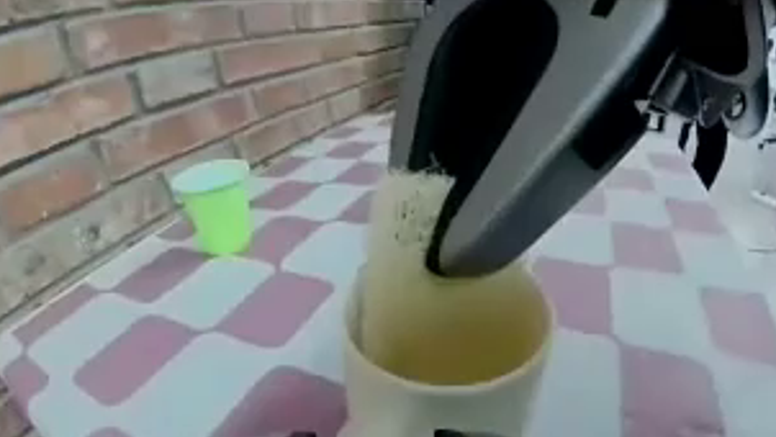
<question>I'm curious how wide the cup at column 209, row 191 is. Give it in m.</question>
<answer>0.059 m</answer>
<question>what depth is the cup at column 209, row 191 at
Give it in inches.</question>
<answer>12.7 in</answer>
